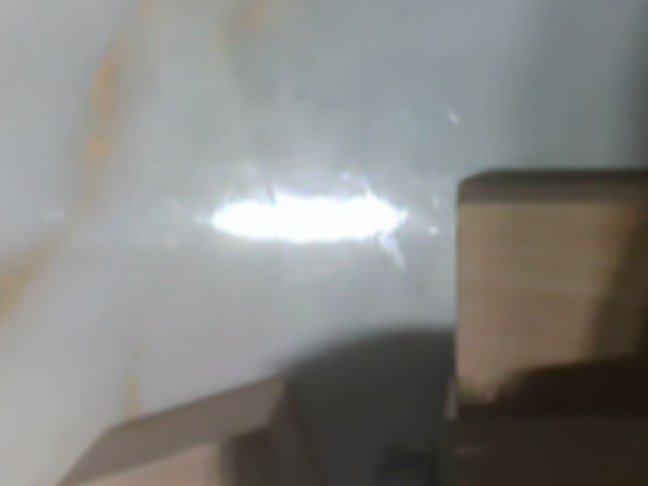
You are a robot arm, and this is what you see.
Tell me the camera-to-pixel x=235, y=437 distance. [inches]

about 7.7 inches

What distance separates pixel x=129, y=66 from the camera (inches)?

about 8.6 inches

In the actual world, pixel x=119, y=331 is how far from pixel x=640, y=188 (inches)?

about 3.3 inches

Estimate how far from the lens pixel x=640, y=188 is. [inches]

about 7.7 inches

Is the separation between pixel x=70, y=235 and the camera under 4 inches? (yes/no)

no

